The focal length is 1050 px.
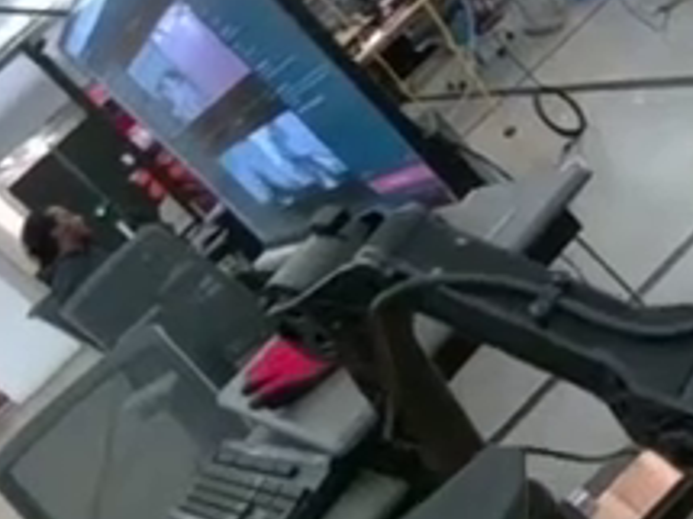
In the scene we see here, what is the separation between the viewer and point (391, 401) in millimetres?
668

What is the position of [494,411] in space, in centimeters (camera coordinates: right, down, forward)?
(47.0, 47.5, 325.9)

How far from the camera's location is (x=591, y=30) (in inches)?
236.90

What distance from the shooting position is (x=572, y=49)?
6.01 meters

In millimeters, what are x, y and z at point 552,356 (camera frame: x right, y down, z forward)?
(108, 50, 536)

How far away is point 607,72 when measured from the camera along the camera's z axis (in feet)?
17.53

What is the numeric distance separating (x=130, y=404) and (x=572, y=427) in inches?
47.91

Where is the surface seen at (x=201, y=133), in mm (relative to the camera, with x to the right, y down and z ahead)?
(-184, -166, 1481)

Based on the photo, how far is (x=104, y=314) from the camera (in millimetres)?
3296

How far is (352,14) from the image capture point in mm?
5592

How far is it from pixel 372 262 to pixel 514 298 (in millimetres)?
85

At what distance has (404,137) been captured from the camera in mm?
1063

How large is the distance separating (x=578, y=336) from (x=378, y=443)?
75.0cm

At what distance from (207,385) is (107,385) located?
0.708 feet

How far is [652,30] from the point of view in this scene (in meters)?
5.40

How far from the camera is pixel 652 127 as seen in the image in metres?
4.41
